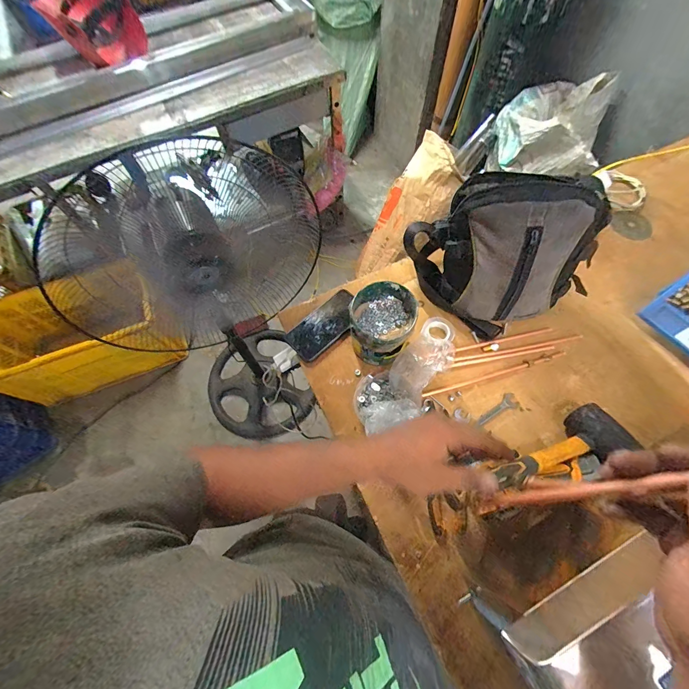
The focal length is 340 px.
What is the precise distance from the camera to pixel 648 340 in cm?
64.9

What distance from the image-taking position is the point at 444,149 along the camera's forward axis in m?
1.192

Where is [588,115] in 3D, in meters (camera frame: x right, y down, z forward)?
(0.738, -0.692, 1.014)

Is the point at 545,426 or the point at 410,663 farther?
the point at 545,426

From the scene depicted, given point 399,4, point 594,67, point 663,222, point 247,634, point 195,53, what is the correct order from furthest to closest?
point 399,4, point 195,53, point 594,67, point 663,222, point 247,634

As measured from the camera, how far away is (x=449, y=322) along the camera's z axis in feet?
2.185

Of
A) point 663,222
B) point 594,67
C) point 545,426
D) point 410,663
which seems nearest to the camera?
point 410,663

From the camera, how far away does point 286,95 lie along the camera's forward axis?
119.5 cm

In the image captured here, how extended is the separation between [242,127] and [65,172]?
1.982 ft

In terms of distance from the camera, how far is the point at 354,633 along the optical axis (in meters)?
0.235

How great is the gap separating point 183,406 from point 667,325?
1532 mm

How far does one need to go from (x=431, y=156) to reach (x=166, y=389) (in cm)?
139.8

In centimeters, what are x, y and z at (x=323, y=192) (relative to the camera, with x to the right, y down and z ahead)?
(-9.4, -67.5, 148.8)

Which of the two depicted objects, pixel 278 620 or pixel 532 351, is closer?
pixel 278 620

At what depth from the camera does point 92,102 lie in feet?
3.396

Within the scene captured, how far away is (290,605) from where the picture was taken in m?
0.214

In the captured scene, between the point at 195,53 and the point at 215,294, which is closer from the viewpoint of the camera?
the point at 195,53

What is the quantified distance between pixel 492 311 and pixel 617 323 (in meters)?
0.268

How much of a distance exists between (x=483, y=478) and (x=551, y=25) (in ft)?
4.325

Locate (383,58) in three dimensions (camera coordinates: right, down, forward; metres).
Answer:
(0.197, -1.432, 1.683)

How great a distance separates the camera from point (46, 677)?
0.440 feet

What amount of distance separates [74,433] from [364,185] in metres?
1.957

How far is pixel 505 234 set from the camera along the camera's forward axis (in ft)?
1.728
